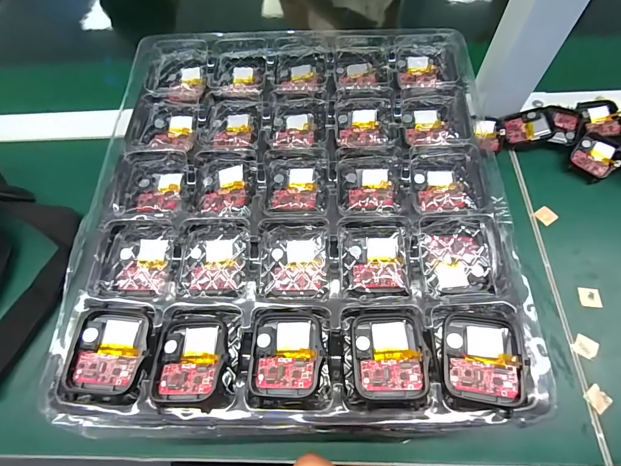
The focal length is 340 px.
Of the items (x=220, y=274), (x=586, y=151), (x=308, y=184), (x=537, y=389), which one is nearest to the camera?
(x=537, y=389)

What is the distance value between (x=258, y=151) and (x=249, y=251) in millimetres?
78

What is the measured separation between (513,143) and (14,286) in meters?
0.486

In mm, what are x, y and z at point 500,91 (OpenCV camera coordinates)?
(179, -133, 323)

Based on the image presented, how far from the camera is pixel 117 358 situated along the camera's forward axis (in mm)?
185

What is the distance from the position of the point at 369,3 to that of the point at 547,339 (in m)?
1.303

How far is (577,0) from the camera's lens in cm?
25.3

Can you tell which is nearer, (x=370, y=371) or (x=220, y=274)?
(x=370, y=371)

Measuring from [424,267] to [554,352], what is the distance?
14.0 cm

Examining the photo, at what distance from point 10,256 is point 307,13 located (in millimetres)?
1245

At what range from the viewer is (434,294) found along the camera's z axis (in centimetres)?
20.3

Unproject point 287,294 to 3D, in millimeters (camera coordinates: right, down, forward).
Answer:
(-14, 37, 207)

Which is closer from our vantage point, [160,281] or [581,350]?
[160,281]

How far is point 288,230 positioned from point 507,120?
0.271m

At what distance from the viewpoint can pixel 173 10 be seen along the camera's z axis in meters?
1.031

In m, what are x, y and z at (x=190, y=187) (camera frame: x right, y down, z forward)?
(-0.085, -0.032, 0.243)

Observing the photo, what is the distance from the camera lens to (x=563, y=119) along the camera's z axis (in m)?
0.339

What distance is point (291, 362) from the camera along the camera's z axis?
0.178m

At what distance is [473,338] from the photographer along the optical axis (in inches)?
7.09

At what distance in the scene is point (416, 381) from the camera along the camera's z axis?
17.1 cm

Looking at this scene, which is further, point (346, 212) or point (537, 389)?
point (346, 212)

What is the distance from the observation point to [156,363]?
18.1 cm

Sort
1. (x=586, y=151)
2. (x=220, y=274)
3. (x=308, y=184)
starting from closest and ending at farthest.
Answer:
(x=220, y=274)
(x=308, y=184)
(x=586, y=151)
